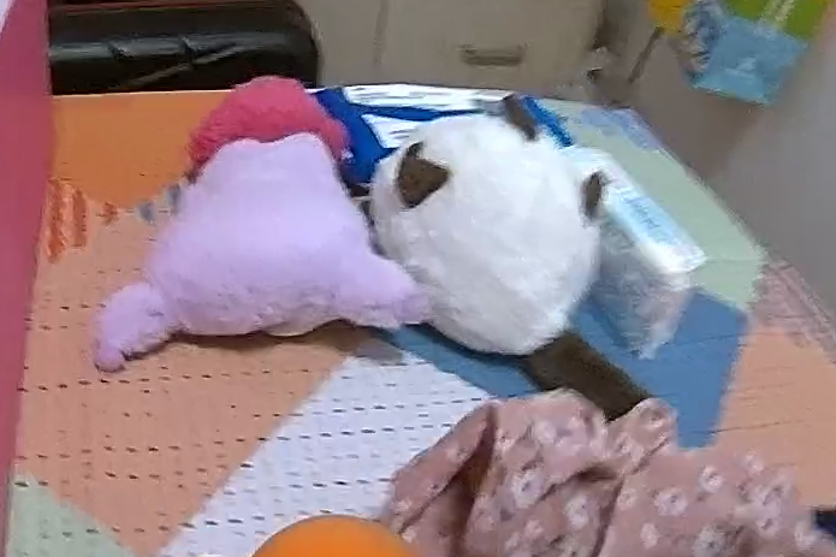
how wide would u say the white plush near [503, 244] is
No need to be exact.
7 centimeters
